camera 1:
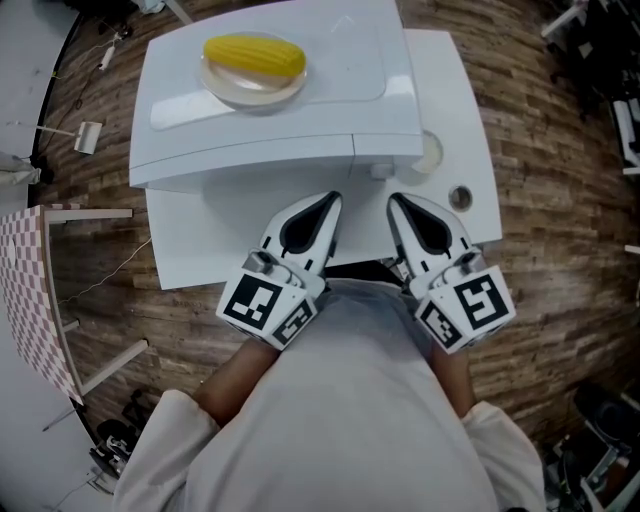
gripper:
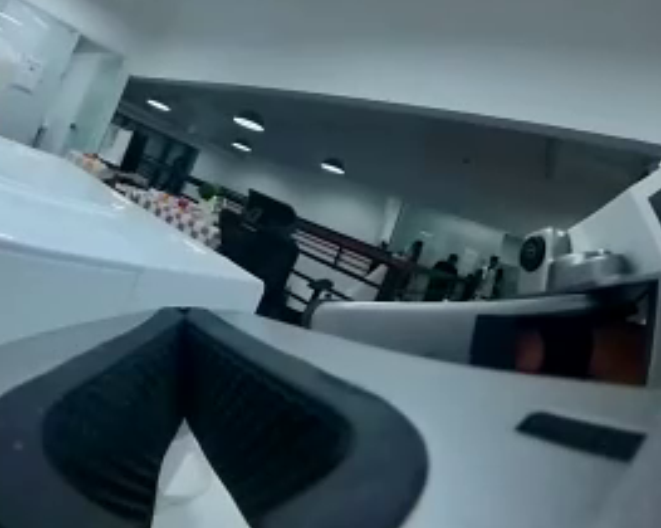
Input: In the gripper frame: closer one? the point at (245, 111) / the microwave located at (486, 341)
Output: The microwave located at (486, 341)
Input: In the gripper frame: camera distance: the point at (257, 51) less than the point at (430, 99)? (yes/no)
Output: No
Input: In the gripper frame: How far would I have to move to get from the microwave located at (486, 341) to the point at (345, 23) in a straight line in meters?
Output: 3.74 meters
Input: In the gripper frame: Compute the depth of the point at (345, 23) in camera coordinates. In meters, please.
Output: 3.17 meters
